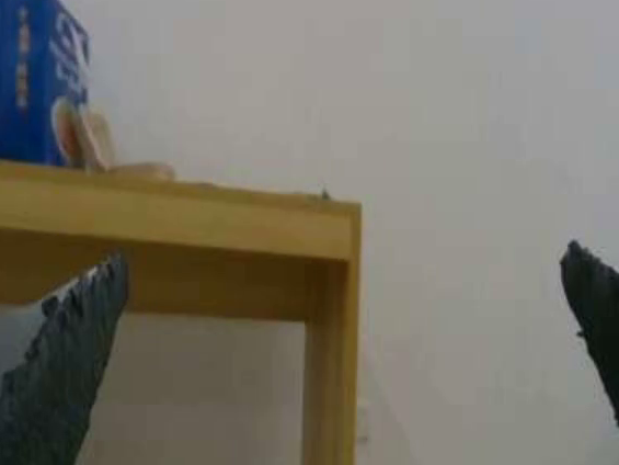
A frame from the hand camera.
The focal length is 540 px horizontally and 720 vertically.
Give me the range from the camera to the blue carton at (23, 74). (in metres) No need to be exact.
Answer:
1.2
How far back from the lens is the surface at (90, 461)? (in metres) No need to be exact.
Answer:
1.5
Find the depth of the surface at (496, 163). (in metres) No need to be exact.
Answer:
1.9
